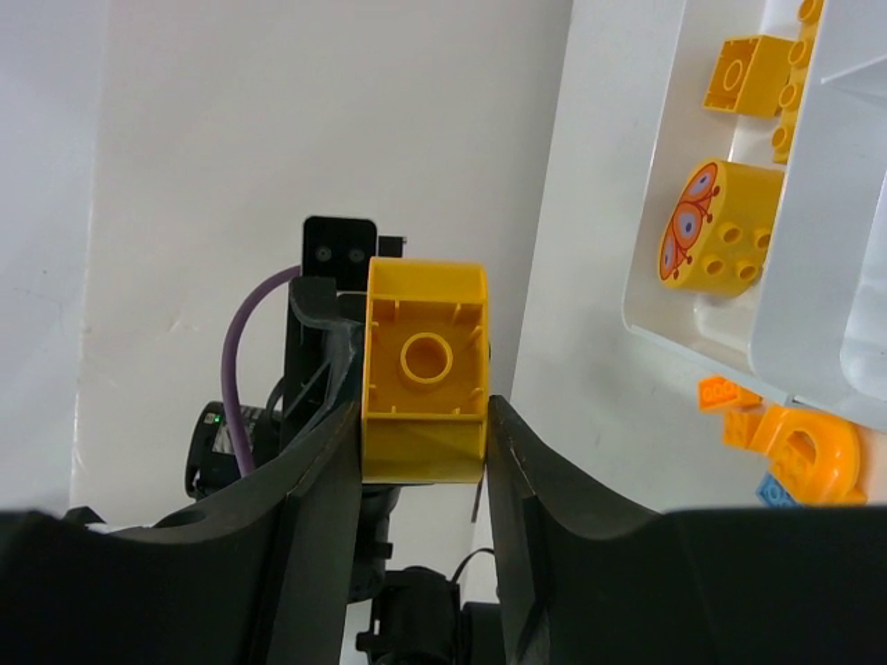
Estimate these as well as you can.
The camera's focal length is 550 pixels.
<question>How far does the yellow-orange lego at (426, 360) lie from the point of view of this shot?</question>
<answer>Looks like 14.5 cm.</answer>
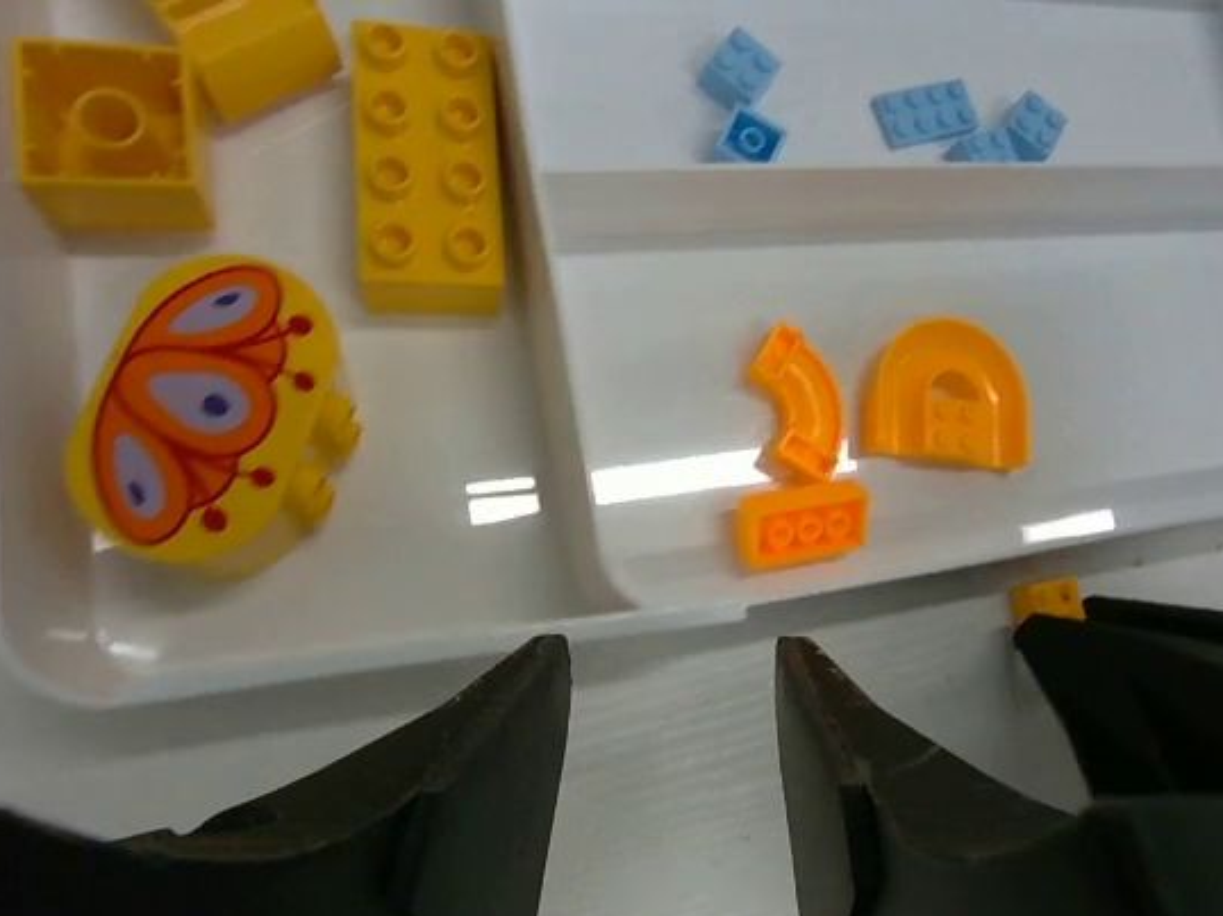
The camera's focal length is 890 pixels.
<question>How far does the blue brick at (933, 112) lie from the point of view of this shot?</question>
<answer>Looks like 26.3 cm.</answer>
